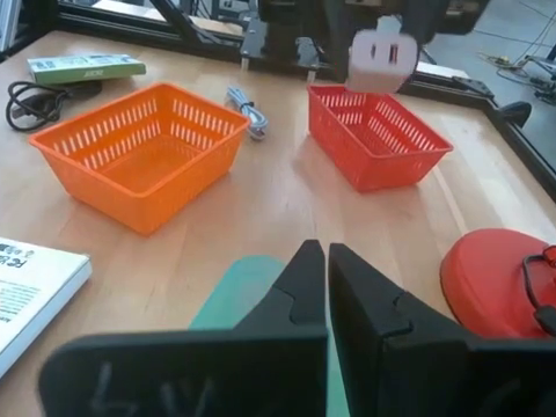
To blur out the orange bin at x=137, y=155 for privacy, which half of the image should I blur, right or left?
left
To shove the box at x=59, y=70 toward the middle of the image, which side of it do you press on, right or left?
left
